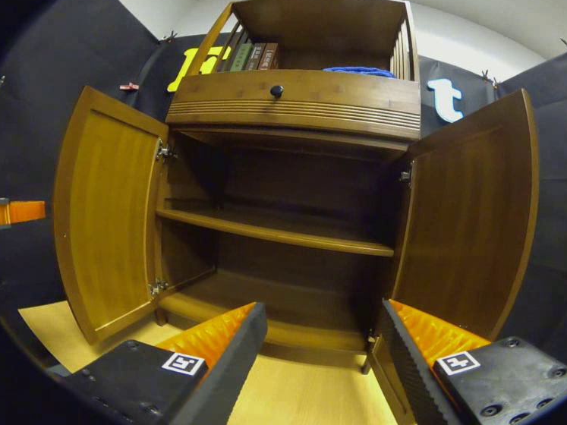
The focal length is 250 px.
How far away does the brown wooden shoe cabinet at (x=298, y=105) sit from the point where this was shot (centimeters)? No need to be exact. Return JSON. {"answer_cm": 41}
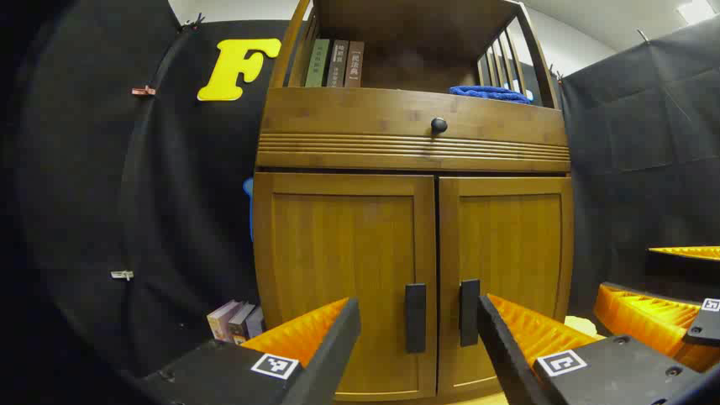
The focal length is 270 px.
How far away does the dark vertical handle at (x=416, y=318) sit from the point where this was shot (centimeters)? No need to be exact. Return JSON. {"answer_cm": 37}
